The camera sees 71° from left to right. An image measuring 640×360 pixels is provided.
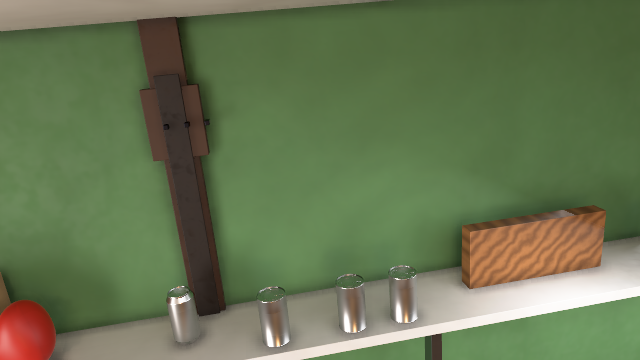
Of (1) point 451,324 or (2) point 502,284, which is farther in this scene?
(2) point 502,284

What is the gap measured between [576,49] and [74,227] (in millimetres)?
1473

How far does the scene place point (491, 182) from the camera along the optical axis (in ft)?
4.422

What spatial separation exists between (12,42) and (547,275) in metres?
1.533

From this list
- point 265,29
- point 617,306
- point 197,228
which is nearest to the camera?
point 265,29

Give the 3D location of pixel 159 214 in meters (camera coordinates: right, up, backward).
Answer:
(-0.433, -0.093, -1.203)

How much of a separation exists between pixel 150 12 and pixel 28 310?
760mm

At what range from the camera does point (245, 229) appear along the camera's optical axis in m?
1.256

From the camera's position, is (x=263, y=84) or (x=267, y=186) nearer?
(x=263, y=84)

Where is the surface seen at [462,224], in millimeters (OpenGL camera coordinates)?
(438, -137, -1371)

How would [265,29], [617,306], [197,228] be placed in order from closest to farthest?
[265,29]
[197,228]
[617,306]

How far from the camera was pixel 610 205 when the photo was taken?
4.740ft

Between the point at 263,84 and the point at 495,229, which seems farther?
the point at 495,229

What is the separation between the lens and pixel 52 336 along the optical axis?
3.622ft

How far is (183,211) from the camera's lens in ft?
3.856

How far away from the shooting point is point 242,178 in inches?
47.82

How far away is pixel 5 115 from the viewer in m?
1.074

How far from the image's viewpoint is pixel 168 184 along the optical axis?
1185mm

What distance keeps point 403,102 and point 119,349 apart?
3.273 feet

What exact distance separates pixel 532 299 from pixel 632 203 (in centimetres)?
57.0

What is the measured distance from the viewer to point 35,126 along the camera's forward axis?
3.582 feet

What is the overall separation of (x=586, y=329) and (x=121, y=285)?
154.7 centimetres

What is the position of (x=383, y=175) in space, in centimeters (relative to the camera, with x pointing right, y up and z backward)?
(18.3, 1.3, -128.2)
